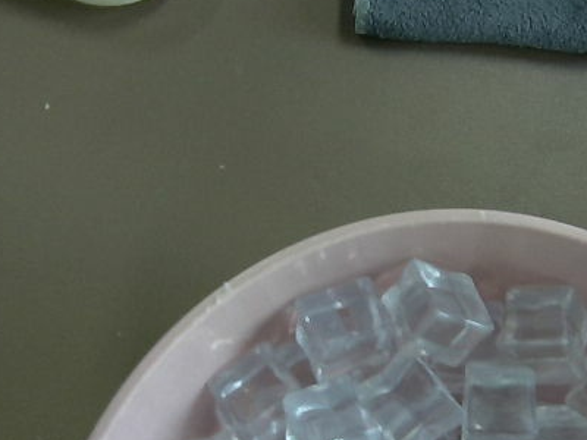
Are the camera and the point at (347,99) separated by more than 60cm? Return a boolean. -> False
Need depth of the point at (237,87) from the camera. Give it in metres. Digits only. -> 0.293
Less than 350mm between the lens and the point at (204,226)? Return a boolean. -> True
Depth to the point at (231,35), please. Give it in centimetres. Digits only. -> 30.0
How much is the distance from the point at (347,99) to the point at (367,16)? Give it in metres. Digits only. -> 0.034
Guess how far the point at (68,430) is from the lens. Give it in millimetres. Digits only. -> 255
